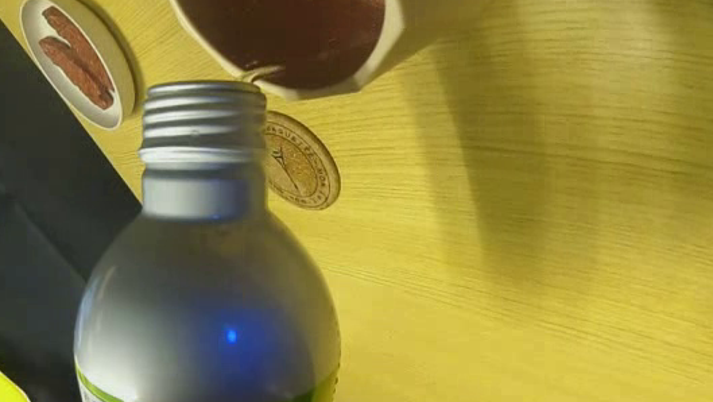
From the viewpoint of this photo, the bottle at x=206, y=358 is 70 millimeters away.
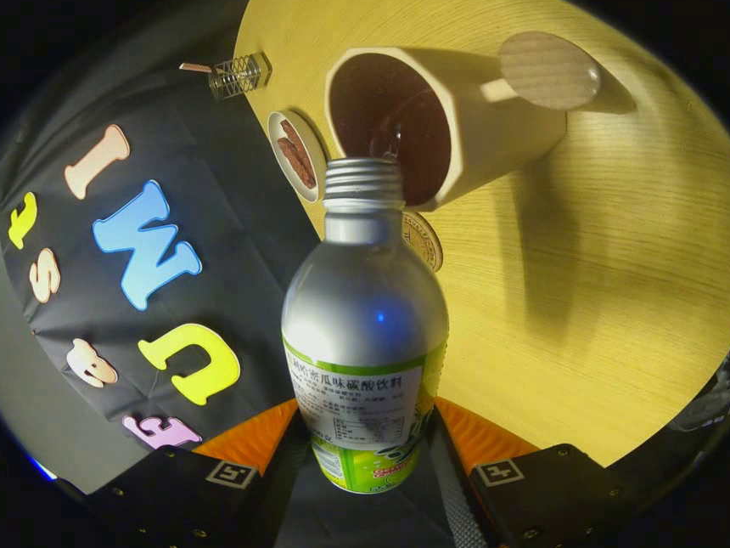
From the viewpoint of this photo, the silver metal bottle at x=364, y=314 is 80 millimeters away.
